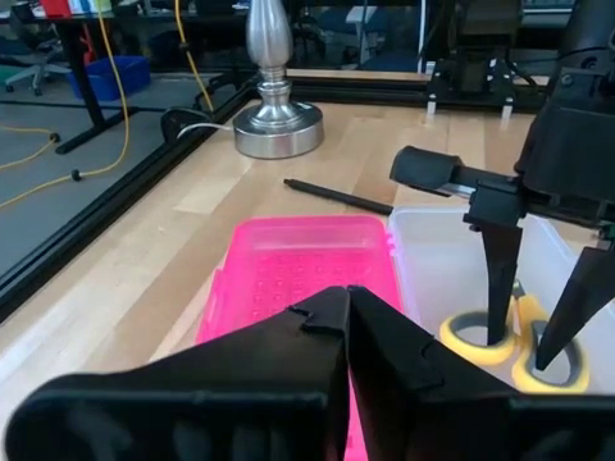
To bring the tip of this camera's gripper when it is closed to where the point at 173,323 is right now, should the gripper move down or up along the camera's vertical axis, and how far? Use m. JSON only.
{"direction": "down", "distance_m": 0.055}

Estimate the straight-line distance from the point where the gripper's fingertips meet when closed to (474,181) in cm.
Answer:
15.3

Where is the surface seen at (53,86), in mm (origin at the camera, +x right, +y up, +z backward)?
(-2476, 1404, -3958)

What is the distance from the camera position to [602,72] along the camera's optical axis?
19.6 centimetres

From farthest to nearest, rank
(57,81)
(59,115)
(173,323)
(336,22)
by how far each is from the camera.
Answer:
(57,81), (59,115), (336,22), (173,323)

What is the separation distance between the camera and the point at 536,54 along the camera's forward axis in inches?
33.41

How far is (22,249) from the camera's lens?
76.41 inches

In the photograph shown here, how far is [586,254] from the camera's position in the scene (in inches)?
8.32

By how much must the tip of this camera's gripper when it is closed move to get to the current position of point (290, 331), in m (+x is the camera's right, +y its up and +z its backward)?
(-0.011, 0.002, 0.034)

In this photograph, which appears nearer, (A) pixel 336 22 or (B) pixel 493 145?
(B) pixel 493 145

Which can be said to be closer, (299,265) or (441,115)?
(299,265)

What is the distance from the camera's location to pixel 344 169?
523mm

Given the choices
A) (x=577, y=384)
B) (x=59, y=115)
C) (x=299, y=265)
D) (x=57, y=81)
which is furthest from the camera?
(x=57, y=81)

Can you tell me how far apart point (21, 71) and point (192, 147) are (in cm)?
444.1

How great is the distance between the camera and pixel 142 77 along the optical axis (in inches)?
139.96

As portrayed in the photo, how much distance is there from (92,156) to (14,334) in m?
2.726

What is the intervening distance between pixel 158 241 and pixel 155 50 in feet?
12.115

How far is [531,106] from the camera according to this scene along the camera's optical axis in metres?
0.622

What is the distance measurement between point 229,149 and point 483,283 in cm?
38.6

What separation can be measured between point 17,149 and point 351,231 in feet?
10.961

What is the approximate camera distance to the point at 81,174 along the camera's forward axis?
2.506 metres

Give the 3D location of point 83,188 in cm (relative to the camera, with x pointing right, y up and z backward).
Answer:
(-130.6, 24.3, -238.1)

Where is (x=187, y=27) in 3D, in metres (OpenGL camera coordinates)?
(-0.595, 1.009, -2.046)

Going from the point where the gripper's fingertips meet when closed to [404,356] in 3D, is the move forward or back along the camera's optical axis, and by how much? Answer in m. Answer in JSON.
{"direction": "back", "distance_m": 0.041}

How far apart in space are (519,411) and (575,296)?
0.701ft

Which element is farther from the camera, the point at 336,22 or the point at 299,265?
the point at 336,22

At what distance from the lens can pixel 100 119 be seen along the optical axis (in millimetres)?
3057
